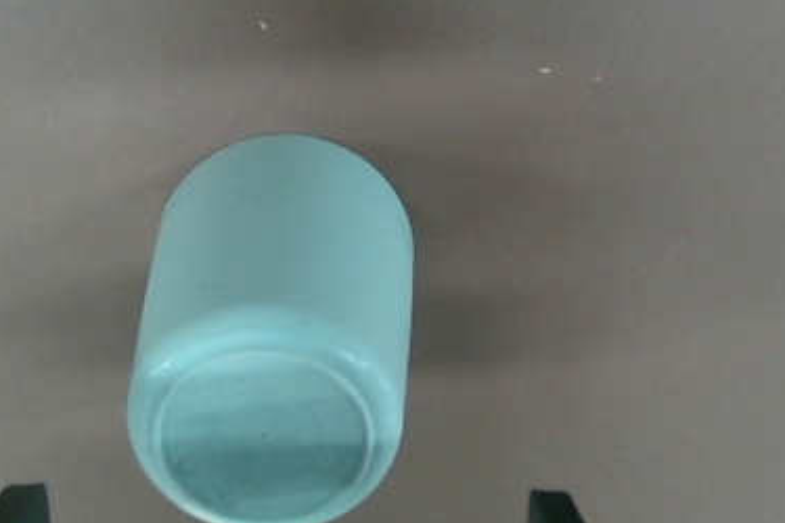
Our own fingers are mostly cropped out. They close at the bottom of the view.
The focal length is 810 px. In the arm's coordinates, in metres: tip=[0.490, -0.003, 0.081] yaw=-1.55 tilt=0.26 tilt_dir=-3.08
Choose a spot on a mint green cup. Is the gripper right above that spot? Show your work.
Mint green cup: at (277, 358)
Going straight down, the gripper lands at: (298, 488)
Error right in the image ≈ -0.003 m
Error up in the image ≈ 0.032 m
Image right, in the arm's axes = (cos(yaw), sin(yaw)) = (cos(-1.55), sin(-1.55)) = (0.021, -1.000)
Image up, in the arm's axes = (-sin(yaw), cos(yaw)) = (1.000, 0.021)
Move = error right · image right + error up · image up = -0.003 · (0.021, -1.000) + 0.032 · (1.000, 0.021) = (0.032, 0.004) m
New position = tip + move = (0.490, -0.003) + (0.032, 0.004) = (0.522, 0.001) m
Length of the move = √(0.032² + 0.004²) = 0.032 m
Lined up (within 0.02 m)? 0.032 ≥ 0.02, so no
